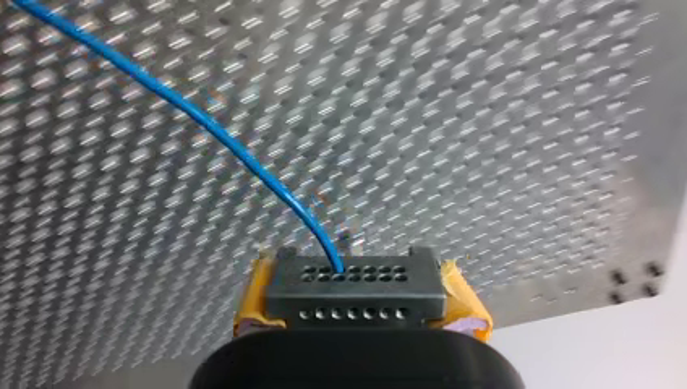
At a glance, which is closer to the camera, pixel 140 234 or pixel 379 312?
pixel 379 312

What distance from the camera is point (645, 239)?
39.1 cm

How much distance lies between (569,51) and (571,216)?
13.7cm

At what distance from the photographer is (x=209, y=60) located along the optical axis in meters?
0.26

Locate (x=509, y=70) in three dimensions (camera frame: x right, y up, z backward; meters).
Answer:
(0.094, 0.079, -0.280)

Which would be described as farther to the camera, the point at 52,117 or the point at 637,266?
the point at 637,266

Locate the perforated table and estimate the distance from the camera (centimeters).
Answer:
(501, 122), 30.3 centimeters

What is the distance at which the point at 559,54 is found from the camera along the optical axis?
0.905 feet

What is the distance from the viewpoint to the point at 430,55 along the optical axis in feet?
0.89

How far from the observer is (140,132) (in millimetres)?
287

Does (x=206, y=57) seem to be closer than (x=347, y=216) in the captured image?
Yes

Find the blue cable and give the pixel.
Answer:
(235, 149)

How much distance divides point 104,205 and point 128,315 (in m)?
0.12

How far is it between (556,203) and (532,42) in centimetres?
13.3

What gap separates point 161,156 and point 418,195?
0.17 meters

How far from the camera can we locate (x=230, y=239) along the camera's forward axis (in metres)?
0.35

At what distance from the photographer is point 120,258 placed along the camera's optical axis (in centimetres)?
35.7

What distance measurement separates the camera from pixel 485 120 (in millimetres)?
302

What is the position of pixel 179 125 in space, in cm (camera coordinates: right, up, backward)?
(-9.8, 4.8, -28.6)
